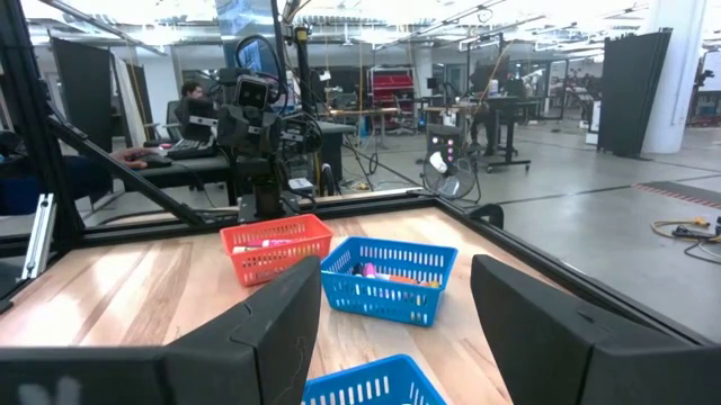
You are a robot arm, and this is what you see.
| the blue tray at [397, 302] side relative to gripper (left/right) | Right |
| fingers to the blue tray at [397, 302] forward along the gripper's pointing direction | 24.2 cm |
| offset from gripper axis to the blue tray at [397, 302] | 2.8 cm to the right; 18.5 cm down |
